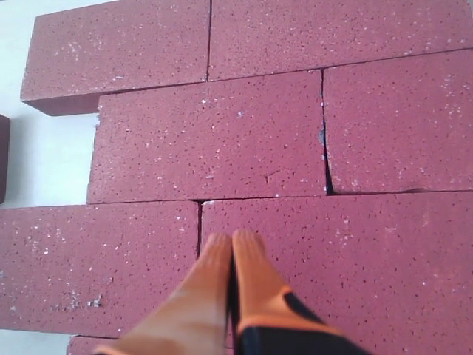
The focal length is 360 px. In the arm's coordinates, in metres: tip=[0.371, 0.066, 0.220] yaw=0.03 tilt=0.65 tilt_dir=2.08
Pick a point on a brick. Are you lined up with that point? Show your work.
Brick: at (400, 127)
Going straight down, the gripper lands at: (307, 249)
Offset right in the picture: about 0.077 m
Offset up in the picture: about 0.100 m
Picture right, in the arm's axes = (cos(yaw), sin(yaw)) = (cos(0.03), sin(0.03)) = (1.000, 0.030)
Picture up, in the arm's axes = (-sin(yaw), cos(yaw)) = (-0.030, 1.000)
Move = offset right * picture right + offset up * picture up = 0.077 * (1.000, 0.030) + 0.100 * (-0.030, 1.000) = (0.074, 0.102) m
New position = tip + move = (0.371, 0.066) + (0.074, 0.102) = (0.445, 0.168) m
Distance to move = sqrt(0.074^2 + 0.102^2) = 0.126 m
Lined up (within 0.02 m)? 0.126 >= 0.02, so no
